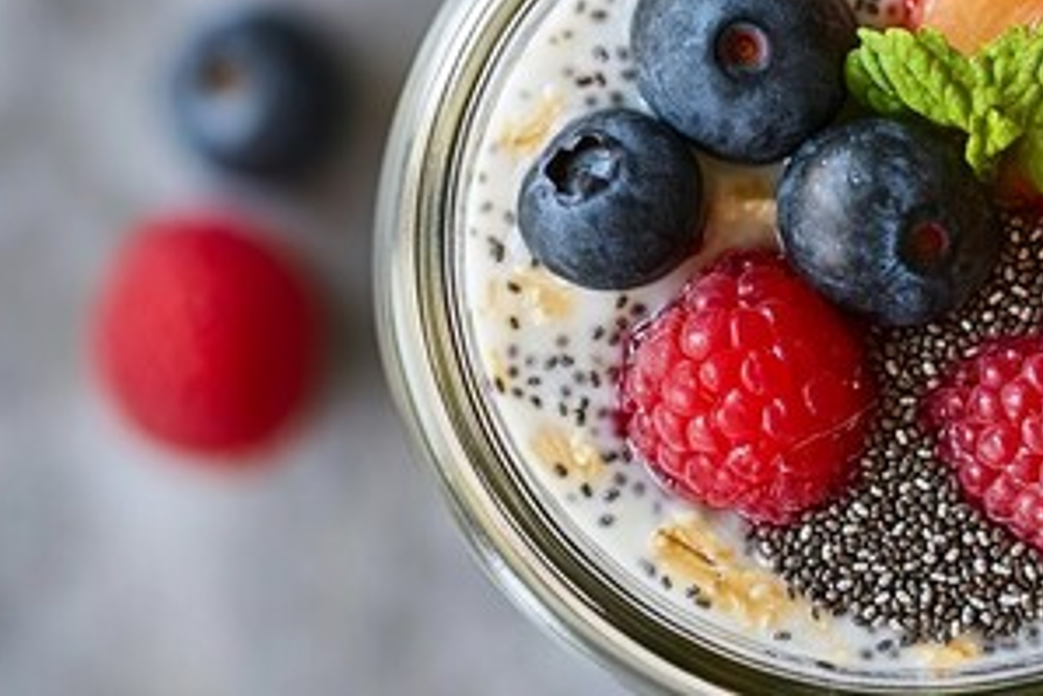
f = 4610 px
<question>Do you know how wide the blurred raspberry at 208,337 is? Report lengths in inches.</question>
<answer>0.9 inches.</answer>
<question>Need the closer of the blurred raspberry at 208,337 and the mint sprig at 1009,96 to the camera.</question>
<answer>The mint sprig.</answer>
